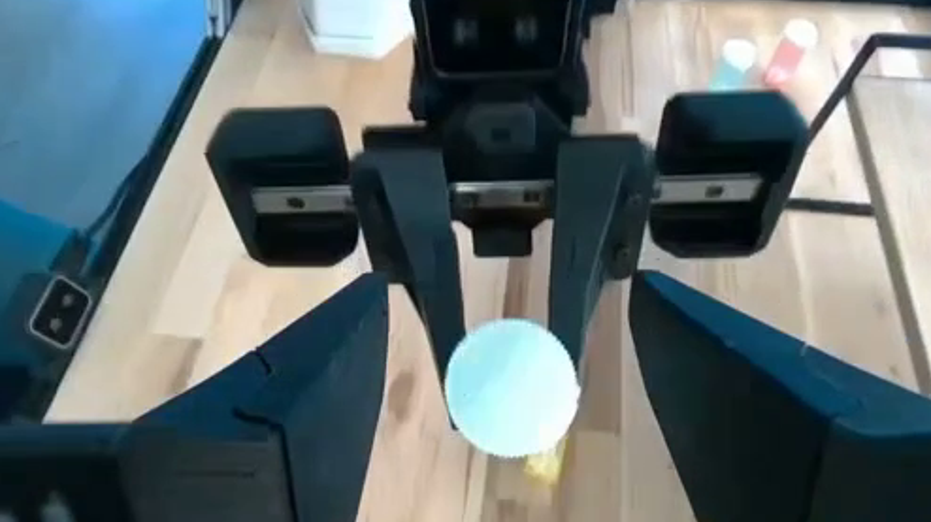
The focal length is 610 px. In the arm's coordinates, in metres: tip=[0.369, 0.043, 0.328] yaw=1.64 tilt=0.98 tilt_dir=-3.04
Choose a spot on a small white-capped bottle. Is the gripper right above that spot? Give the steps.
Small white-capped bottle: pixel (509, 385)
Going straight down, the gripper lands at: (516, 326)
Offset right in the picture ~ -0.002 m
Offset up in the picture ~ -0.011 m
Picture right, in the arm's axes = (cos(yaw), sin(yaw)) = (cos(1.64), sin(1.64)) = (-0.069, 0.998)
Picture up, in the arm's axes = (-sin(yaw), cos(yaw)) = (-0.998, -0.069)
Move = offset right * picture right + offset up * picture up = -0.002 * (-0.069, 0.998) + (-0.011) * (-0.998, -0.069) = (0.011, -0.001) m
Target = tip + move = (0.369, 0.043) + (0.011, -0.001) = (0.380, 0.042) m
Length of the move = sqrt(0.011**2 + (-0.001)**2) = 0.011 m
Lined up (within 0.02 m)? 0.011 < 0.02, so yes
